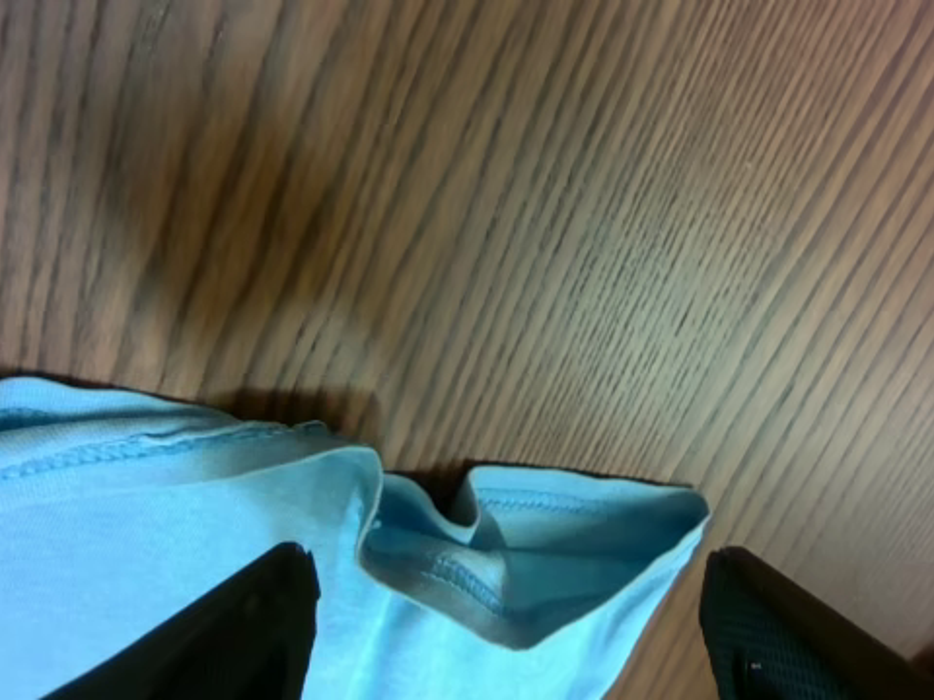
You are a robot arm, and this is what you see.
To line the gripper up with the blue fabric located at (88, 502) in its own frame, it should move 4.0 inches left and 1.0 inches down.
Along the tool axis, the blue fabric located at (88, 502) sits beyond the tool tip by 2.0 inches.
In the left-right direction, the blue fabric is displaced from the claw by 4.0 inches left.
